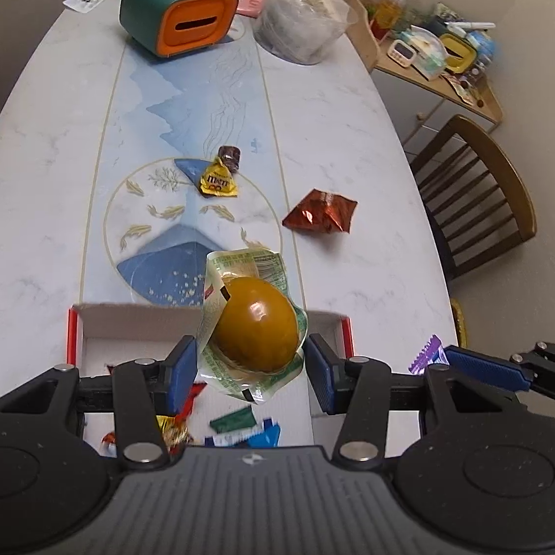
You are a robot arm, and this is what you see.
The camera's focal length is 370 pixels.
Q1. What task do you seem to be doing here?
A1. Sorting packaged snacks into a box

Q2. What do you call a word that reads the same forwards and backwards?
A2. A palindrome

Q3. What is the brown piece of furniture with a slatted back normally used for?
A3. Sitting on

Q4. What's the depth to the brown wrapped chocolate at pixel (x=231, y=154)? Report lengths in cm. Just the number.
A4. 54.3

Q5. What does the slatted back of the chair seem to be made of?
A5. Wood

